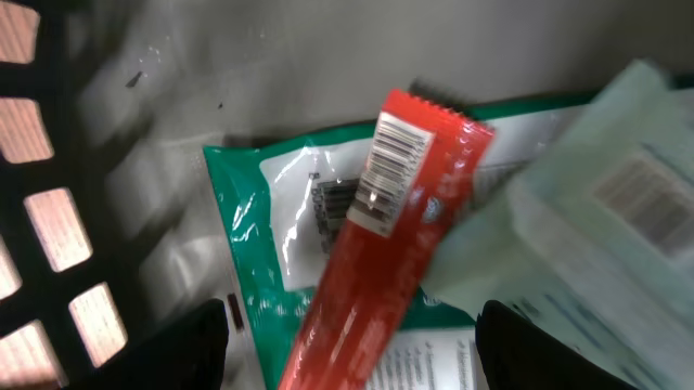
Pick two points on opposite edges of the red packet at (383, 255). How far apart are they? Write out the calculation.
Real size ≈ 2.9 cm
Edge pixels: (339, 239), (424, 271)
Apparent size = sqrt((424 - 339)^2 + (271 - 239)^2) = 91 px
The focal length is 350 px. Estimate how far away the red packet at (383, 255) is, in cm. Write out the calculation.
Distance from the camera = focal length * real size / apparent size = 350 * 2.9 / 91 = 11.2 cm
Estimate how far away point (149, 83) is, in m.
0.12
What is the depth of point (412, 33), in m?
0.11
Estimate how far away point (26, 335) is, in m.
0.10
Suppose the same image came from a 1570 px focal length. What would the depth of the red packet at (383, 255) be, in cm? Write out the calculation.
Distance from the camera = focal length * real size / apparent size = 1570 * 2.9 / 91 = 50.0 cm
